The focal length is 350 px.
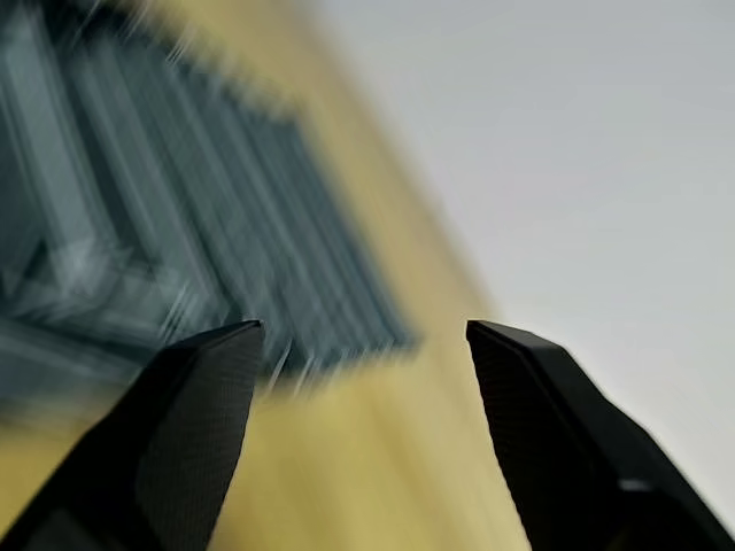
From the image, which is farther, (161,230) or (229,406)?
(161,230)

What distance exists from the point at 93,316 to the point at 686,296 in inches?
29.29

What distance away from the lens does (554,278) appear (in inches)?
25.81

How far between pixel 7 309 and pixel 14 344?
0.039 ft

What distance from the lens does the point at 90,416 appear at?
0.110 m

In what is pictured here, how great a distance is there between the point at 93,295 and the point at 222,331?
76mm

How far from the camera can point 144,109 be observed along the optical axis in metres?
0.199

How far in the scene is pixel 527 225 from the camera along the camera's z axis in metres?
0.664

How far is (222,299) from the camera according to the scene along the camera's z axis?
17.6cm

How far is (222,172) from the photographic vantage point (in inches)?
9.09

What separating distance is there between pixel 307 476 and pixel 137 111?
0.708 feet

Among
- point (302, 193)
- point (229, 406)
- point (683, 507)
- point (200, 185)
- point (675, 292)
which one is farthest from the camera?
point (675, 292)

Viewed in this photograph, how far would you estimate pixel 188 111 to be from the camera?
234 millimetres

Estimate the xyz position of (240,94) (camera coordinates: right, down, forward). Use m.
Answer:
(-0.113, -0.179, 0.311)

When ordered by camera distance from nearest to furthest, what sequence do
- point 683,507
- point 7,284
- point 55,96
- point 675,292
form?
point 683,507
point 7,284
point 55,96
point 675,292

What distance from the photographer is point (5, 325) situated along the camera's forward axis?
103 mm

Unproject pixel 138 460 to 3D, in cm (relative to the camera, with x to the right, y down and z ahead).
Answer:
(-3.3, 2.4, 5.1)

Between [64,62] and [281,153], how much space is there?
166 millimetres

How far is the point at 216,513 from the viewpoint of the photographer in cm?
7.4

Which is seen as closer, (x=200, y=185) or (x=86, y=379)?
(x=86, y=379)

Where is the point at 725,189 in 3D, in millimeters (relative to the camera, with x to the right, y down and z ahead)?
(525, -156, 503)
